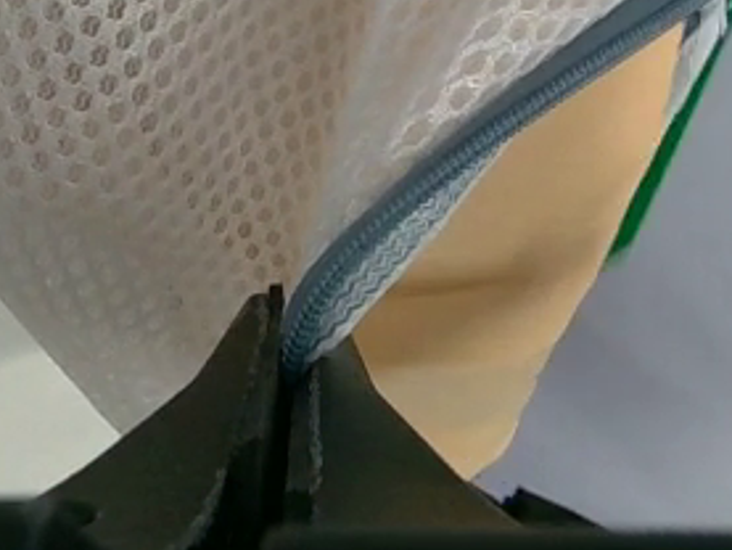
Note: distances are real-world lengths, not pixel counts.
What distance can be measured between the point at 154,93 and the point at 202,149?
0.011m

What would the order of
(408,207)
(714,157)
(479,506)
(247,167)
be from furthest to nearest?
(714,157)
(247,167)
(408,207)
(479,506)

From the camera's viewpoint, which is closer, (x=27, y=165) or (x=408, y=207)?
(x=408, y=207)

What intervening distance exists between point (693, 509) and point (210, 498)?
0.827 metres

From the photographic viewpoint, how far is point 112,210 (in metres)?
0.154

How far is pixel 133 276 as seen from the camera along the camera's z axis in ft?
0.521

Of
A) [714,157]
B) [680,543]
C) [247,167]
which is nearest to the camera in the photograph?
[680,543]

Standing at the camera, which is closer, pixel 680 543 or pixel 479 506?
pixel 680 543

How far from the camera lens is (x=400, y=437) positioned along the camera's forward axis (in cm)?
9.4

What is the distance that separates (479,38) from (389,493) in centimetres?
6.1

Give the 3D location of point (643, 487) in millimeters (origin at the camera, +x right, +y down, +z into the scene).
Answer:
(224, 171, 857)

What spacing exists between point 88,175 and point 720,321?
28.75 inches

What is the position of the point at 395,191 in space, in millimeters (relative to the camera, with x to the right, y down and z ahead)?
(3, -10, 119)

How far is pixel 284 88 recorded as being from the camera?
0.149 metres

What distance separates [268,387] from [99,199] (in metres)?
0.059

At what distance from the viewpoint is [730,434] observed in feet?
2.689

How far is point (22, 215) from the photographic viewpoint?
156 millimetres

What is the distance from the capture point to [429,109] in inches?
4.70

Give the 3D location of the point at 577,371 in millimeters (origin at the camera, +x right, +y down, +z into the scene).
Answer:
(174, 78, 866)

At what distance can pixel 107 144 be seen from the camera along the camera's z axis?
150 mm

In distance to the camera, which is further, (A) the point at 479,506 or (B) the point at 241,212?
(B) the point at 241,212

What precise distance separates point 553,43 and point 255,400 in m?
0.056

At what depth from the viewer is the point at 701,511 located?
84.0cm
